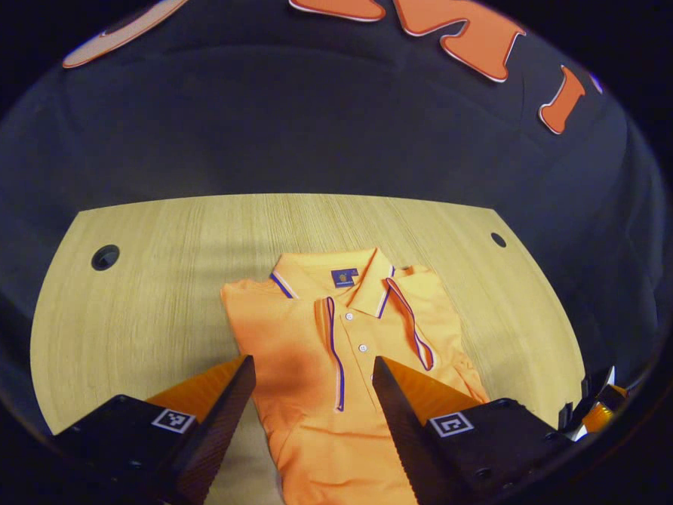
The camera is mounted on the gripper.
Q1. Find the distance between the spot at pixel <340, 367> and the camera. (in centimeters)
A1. 24.0 centimeters

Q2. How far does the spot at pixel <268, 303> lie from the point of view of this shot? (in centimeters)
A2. 27.8 centimeters

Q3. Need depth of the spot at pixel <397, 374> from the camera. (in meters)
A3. 0.120 meters

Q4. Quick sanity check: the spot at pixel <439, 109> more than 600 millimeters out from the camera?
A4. no

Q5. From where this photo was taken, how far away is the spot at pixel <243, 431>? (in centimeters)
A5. 16.5 centimeters

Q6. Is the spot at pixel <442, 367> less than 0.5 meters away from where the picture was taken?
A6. yes

